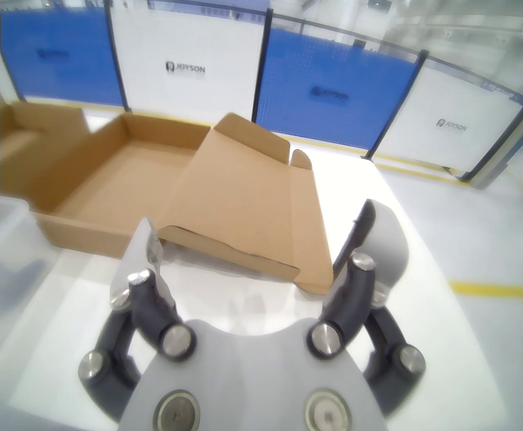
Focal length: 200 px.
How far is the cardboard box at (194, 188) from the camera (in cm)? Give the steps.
True size ≈ 48.5 cm
Opposite edges: (54, 164), (320, 211)
Size in pixels = √((320 − 54)² + (211 − 164)²) = 270 px
Distance = focal length × true size / size in pixels = 200 × 48.5 / 270 = 35.9 cm
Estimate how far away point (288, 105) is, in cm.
211.1
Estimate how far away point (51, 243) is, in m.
0.267
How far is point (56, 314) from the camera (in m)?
0.216
